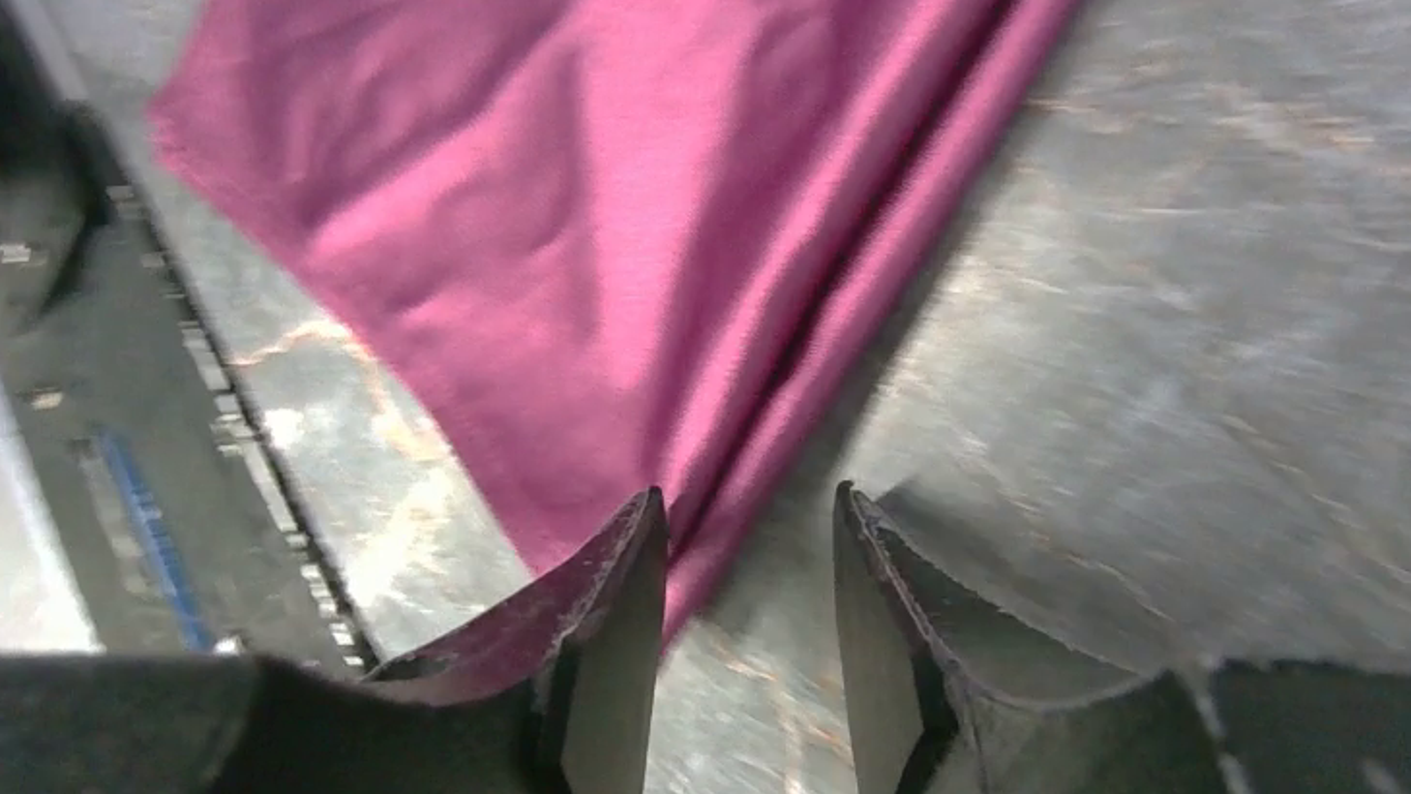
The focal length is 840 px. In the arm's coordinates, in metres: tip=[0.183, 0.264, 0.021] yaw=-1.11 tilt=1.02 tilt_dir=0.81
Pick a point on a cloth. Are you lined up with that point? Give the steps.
Cloth: pixel (600, 159)
Spot straight below the gripper: (791, 502)
Gap right in the picture ≈ -0.042 m
Gap up in the picture ≈ 0.073 m
Picture right, in the arm's axes = (cos(yaw), sin(yaw)) = (cos(-1.11), sin(-1.11)) = (0.445, -0.896)
Picture up, in the arm's axes = (-sin(yaw), cos(yaw)) = (0.896, 0.445)
Move = gap right * picture right + gap up * picture up = -0.042 * (0.445, -0.896) + 0.073 * (0.896, 0.445) = (0.047, 0.070) m
New position = tip + move = (0.183, 0.264) + (0.047, 0.070) = (0.230, 0.334) m
Length of the move = sqrt(0.047^2 + 0.070^2) = 0.084 m
Lined up (within 0.02 m)? 0.084 >= 0.02, so no
